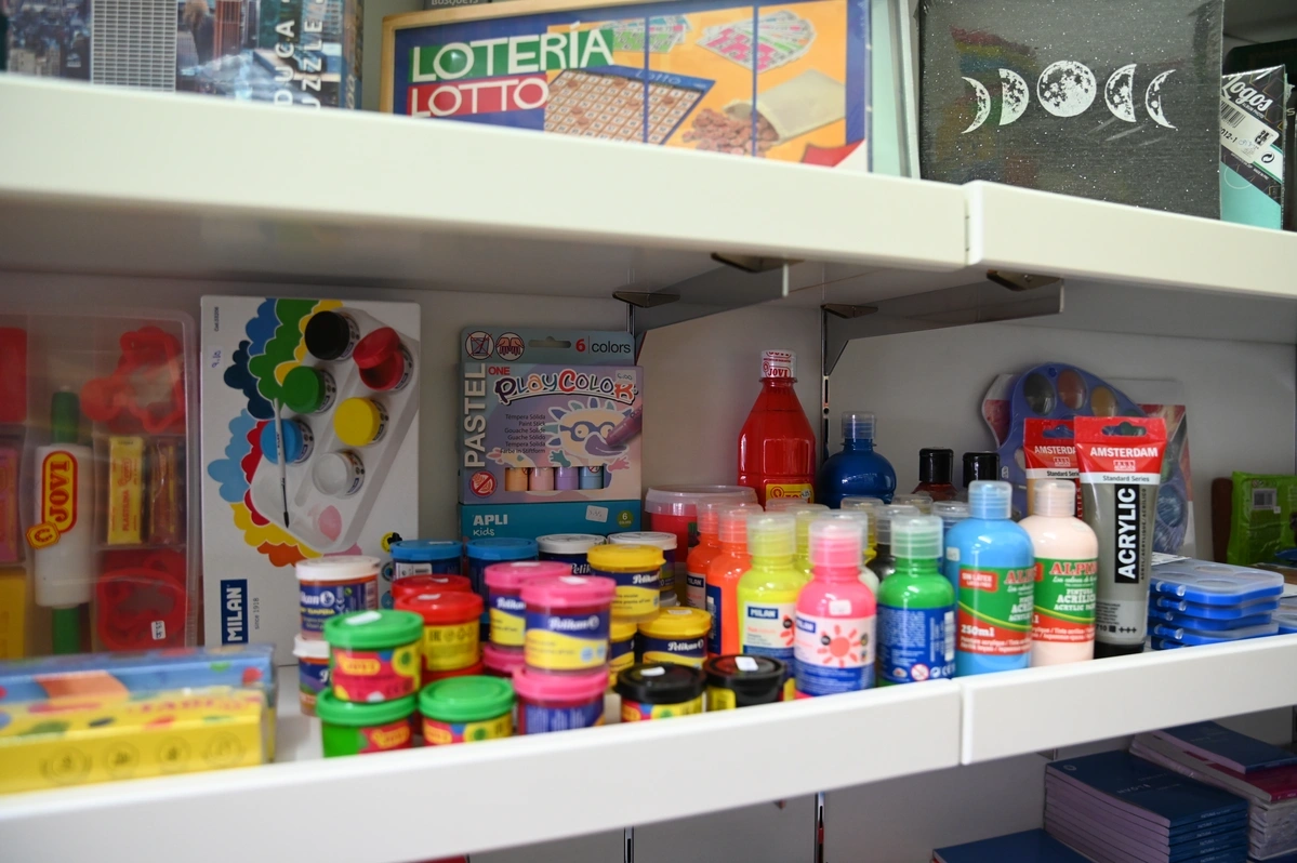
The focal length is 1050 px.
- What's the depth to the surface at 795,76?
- 33.8 in
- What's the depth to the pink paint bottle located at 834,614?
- 31.1 in
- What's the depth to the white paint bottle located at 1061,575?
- 34.4 in
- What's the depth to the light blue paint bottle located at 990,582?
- 32.8 in
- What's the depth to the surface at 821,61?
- 34.0 in
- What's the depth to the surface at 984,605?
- 32.9 in
